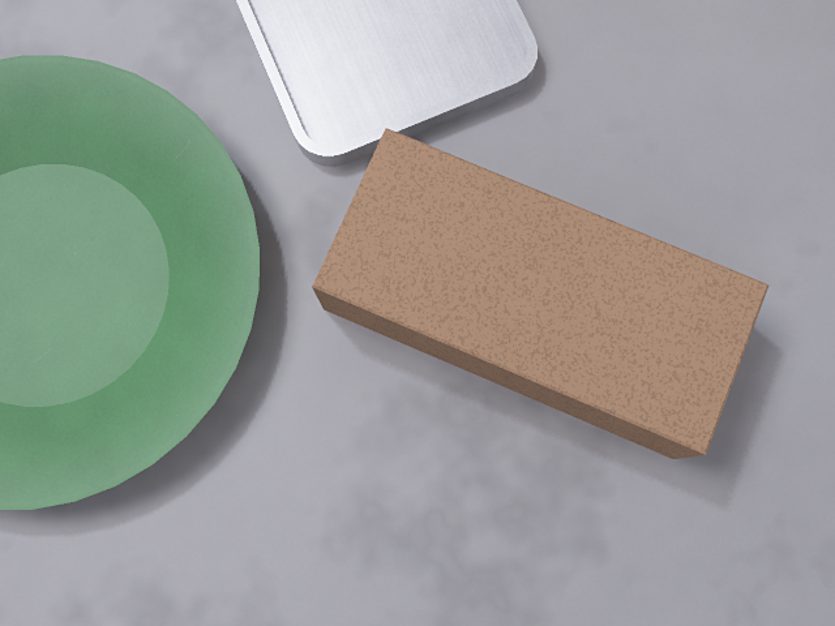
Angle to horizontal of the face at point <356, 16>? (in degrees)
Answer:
0°.
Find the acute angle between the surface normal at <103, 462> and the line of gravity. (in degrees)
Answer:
25°.
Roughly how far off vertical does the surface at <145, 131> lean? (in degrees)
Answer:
65°.
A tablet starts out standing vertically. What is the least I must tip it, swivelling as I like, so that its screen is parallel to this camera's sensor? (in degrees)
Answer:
79°.
